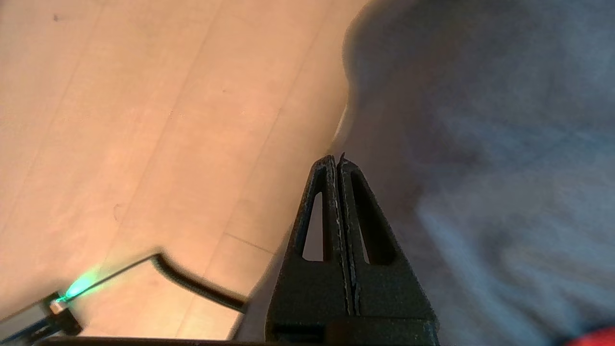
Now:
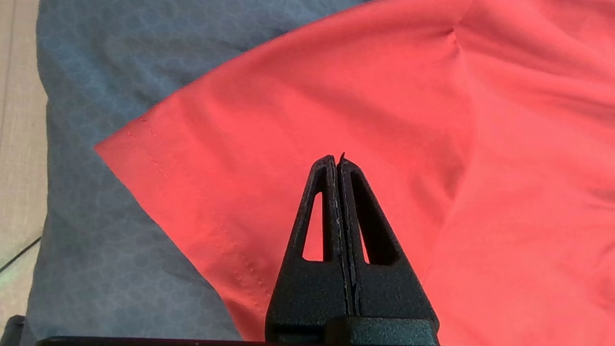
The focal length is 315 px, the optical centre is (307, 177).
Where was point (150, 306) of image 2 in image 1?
out of view
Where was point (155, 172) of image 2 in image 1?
out of view
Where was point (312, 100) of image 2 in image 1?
out of view
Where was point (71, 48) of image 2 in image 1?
[492, 251]
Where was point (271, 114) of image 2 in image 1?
out of view
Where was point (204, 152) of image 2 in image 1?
out of view
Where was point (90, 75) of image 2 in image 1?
[507, 286]
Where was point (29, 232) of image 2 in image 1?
[149, 243]
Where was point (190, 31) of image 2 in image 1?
out of view
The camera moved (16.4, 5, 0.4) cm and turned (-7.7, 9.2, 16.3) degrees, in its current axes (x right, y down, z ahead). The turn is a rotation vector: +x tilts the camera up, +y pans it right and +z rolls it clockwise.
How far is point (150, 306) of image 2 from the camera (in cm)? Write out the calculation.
In image 1: out of view, so can't triangulate
Depth ≈ 14.5 cm
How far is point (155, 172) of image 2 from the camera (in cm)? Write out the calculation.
In image 1: out of view, so can't triangulate
Depth ≈ 14.2 cm
